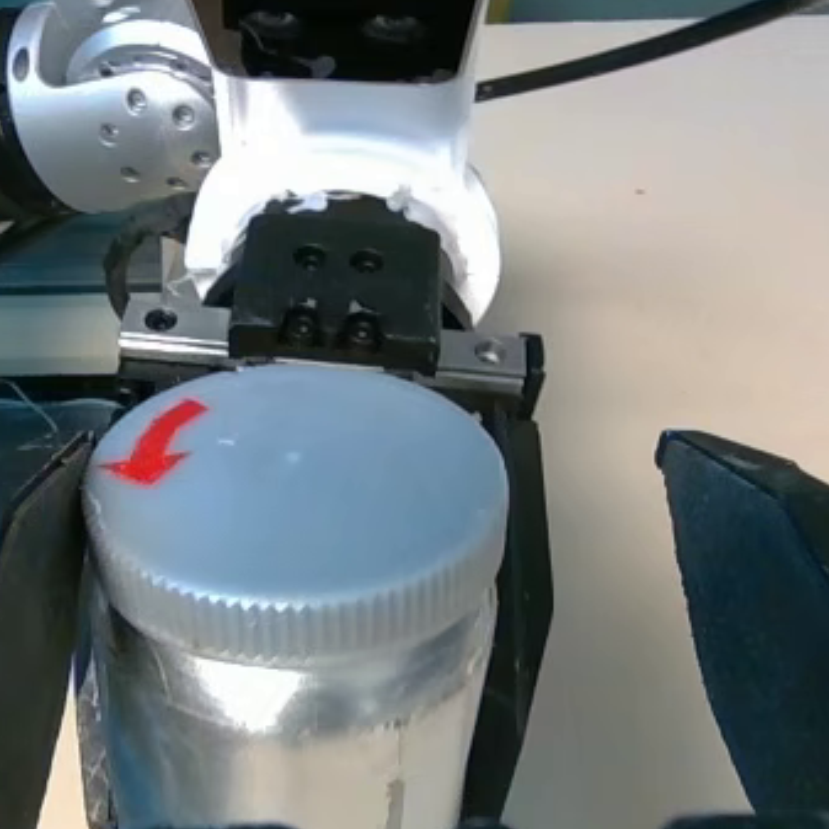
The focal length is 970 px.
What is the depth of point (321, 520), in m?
0.108
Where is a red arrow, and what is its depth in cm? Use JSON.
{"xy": [151, 458], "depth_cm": 11.8}
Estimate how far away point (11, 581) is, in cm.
9.3
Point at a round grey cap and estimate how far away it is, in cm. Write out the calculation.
Pixel: (286, 510)
Edge pixels: (87, 512), (505, 512)
Size in pixels = 505 - 87 = 418 px
Actual size ≈ 4.8 cm
Depth = focal length · actual size / size in pixels = 970 · 4.8 / 418 = 11.1 cm
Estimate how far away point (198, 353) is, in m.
0.177
